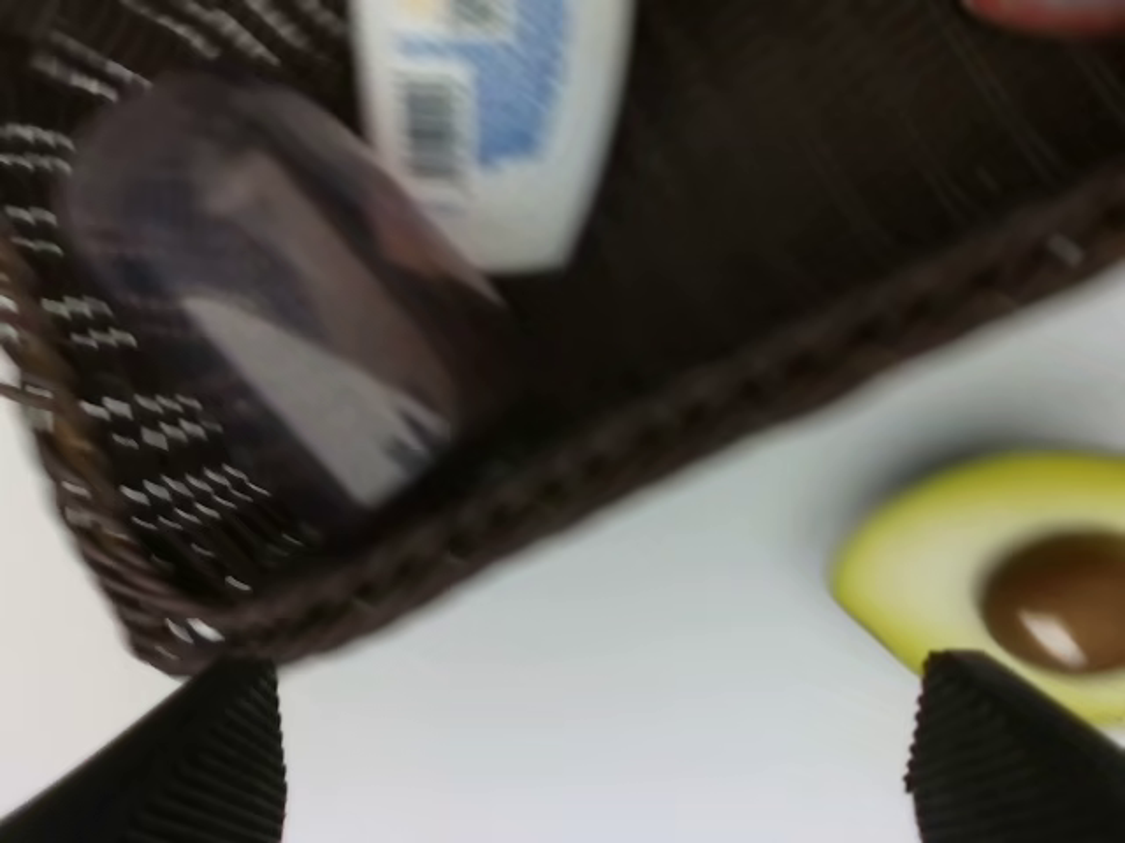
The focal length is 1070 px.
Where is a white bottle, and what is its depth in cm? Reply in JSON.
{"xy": [494, 123], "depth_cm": 24.6}
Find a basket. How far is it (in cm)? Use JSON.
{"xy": [704, 404], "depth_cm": 18.8}
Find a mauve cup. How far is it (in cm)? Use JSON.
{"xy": [266, 299], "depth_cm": 22.9}
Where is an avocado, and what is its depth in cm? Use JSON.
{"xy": [1002, 582], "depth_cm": 23.0}
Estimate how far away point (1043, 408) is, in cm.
25.9
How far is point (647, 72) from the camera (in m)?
0.28
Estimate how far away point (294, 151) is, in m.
0.23
